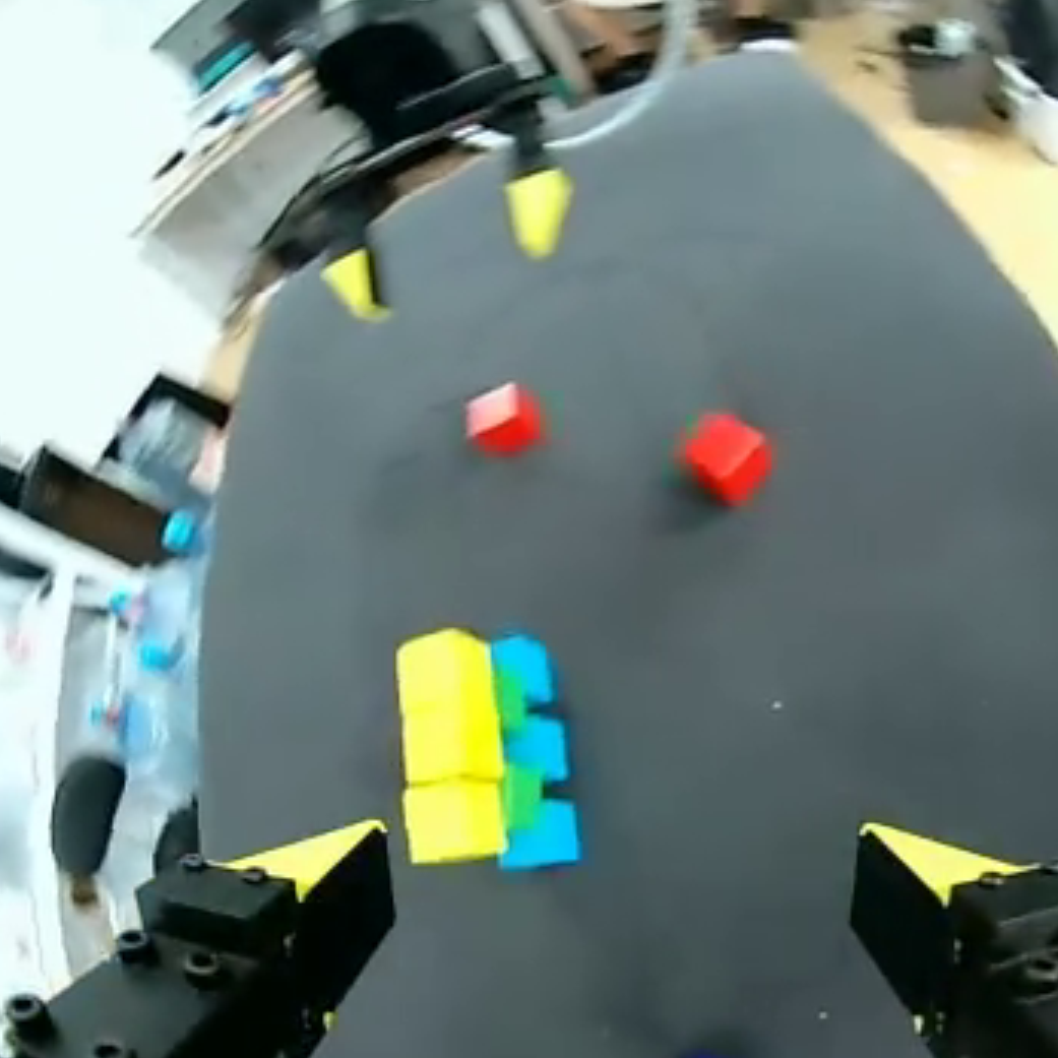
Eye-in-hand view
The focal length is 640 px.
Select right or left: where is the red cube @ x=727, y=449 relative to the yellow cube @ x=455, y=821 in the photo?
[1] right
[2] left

1

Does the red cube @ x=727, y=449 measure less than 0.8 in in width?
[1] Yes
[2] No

2

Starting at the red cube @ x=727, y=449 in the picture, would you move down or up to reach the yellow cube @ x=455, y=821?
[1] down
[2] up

1

